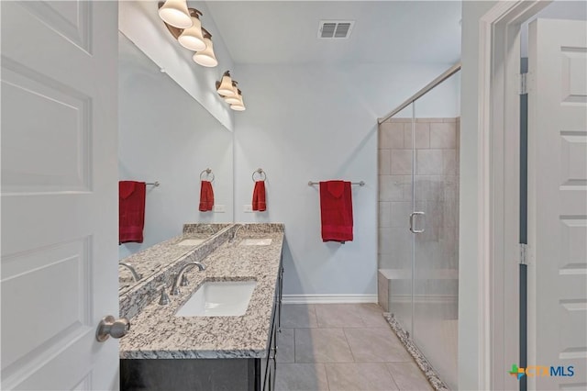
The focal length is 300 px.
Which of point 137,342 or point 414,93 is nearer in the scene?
point 137,342

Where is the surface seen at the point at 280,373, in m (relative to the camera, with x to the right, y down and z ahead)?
(-0.09, 1.21, 2.03)

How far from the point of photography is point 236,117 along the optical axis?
3.23 meters

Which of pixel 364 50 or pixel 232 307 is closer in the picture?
pixel 232 307

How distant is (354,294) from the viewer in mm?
3268

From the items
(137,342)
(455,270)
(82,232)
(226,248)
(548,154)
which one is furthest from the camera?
(226,248)

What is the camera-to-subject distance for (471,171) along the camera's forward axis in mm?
1396

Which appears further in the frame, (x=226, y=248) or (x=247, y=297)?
(x=226, y=248)

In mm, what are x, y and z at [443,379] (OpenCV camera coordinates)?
(973, 1193, 1936)

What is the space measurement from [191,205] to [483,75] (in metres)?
1.78

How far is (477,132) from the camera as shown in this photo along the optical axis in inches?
52.6

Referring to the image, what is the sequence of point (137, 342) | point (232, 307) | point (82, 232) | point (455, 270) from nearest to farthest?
point (82, 232)
point (137, 342)
point (232, 307)
point (455, 270)

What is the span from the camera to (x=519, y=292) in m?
1.29

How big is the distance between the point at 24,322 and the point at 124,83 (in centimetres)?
98

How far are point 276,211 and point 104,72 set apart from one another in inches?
101

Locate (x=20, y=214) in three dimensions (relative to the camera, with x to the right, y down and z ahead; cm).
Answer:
(-46, 3, 51)

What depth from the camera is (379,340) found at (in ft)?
8.11

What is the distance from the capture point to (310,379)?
1976 mm

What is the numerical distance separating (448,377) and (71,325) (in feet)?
6.89

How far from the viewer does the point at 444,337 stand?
1.93 meters

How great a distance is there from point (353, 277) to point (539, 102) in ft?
7.98

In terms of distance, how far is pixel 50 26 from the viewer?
1.89 ft

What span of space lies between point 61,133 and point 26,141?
94 millimetres
